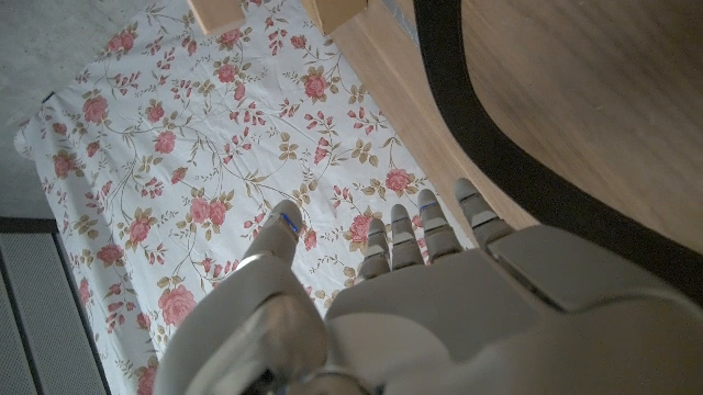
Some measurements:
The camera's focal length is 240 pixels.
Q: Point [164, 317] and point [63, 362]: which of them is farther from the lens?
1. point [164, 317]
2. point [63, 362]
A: 2
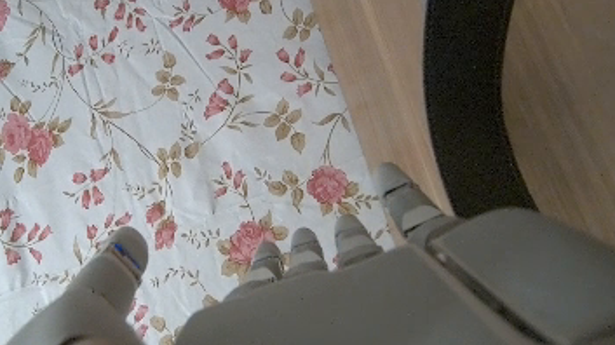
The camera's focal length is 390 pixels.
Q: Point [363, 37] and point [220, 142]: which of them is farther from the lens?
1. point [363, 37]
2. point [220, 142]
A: 2
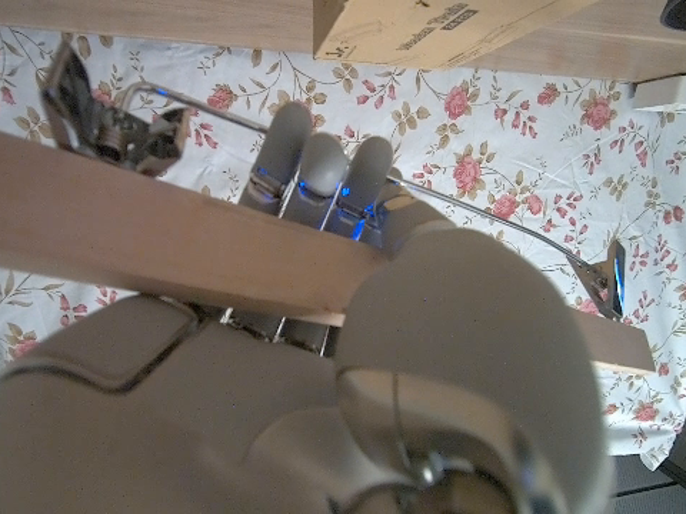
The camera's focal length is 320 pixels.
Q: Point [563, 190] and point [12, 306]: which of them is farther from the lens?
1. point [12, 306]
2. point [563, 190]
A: 2
